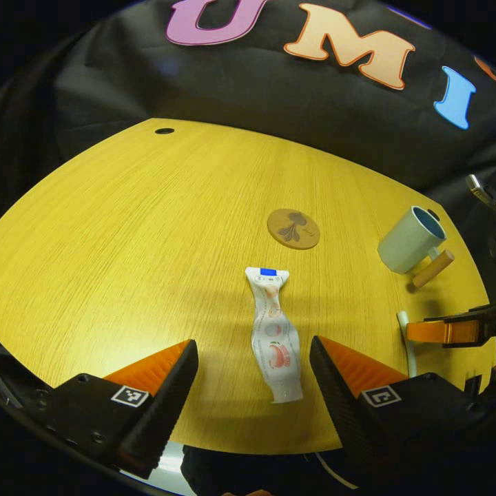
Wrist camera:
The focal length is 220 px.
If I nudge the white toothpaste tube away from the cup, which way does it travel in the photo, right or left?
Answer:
left
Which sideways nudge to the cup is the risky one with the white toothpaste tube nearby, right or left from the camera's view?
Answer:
left
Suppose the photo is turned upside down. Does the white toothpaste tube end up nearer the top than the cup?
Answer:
yes
